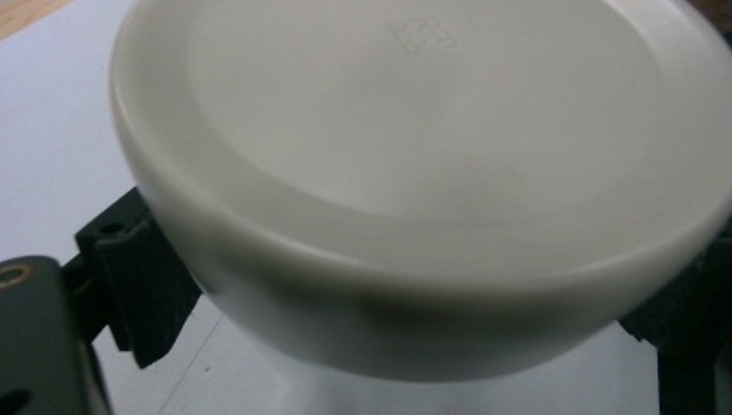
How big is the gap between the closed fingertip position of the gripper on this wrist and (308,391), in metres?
0.110

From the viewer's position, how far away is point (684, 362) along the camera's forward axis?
6.8 centimetres

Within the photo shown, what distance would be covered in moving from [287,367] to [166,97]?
0.141 metres

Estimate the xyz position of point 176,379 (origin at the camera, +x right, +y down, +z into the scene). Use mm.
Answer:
(-86, 78, 169)

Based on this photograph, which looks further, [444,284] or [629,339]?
[629,339]

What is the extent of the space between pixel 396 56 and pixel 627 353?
0.191 m

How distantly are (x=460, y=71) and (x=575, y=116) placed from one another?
23mm

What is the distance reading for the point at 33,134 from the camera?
25.0 centimetres

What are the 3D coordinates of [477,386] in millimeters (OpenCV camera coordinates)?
(51, 82, 171)

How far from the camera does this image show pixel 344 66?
74 mm

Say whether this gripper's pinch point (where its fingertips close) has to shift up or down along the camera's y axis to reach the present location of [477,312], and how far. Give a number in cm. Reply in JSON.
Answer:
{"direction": "down", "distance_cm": 2.0}

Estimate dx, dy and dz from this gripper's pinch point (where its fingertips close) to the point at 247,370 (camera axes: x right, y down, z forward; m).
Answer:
(-0.059, 0.080, 0.064)

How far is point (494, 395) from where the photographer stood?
0.169m

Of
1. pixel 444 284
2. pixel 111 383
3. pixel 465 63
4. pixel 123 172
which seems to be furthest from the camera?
pixel 123 172

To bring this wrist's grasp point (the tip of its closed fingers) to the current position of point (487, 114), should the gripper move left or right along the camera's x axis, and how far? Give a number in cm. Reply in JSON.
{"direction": "right", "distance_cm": 1.8}

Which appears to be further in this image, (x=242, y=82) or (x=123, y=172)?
(x=123, y=172)

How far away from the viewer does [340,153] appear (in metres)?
0.065

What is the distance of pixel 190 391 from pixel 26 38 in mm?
334

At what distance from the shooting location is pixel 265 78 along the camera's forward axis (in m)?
0.072

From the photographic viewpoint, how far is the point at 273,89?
71mm

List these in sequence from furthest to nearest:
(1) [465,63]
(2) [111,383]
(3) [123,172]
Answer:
(3) [123,172]
(2) [111,383]
(1) [465,63]

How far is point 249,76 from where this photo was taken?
0.072 metres

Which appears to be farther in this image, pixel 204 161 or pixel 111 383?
pixel 111 383

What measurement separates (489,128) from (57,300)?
0.080 m

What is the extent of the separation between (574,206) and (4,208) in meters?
0.290

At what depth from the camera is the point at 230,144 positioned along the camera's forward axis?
65 mm

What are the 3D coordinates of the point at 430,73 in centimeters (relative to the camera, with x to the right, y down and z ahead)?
(1.3, -2.6, 7.4)
